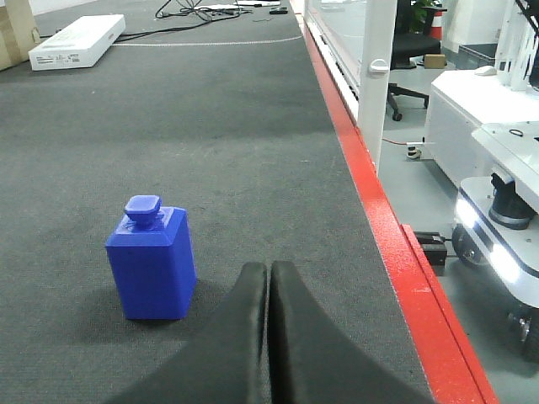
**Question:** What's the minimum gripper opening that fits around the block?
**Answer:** 6 cm

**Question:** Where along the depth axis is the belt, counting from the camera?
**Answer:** 73 cm

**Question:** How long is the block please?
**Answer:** 9 cm

